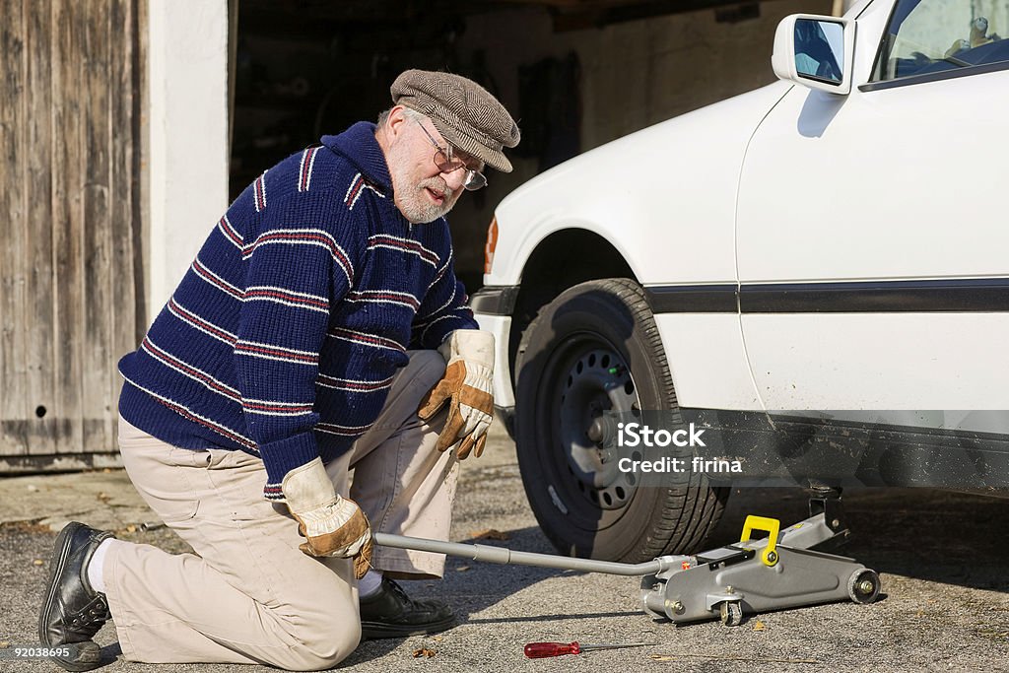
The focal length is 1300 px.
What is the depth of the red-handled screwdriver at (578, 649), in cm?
314.1
